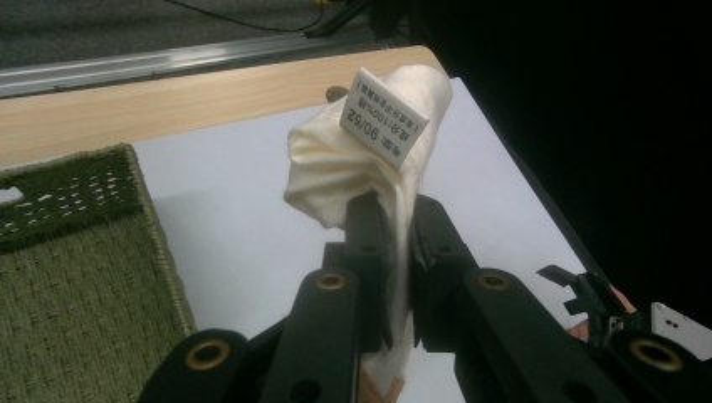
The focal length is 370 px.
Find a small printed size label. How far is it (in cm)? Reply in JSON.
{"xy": [382, 121], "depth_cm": 9.2}
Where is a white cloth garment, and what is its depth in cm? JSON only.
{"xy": [336, 172], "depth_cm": 10.7}
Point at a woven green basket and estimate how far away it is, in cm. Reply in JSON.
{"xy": [98, 319], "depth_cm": 34.3}
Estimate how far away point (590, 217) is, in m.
1.032
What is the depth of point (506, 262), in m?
0.550
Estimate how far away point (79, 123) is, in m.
0.434
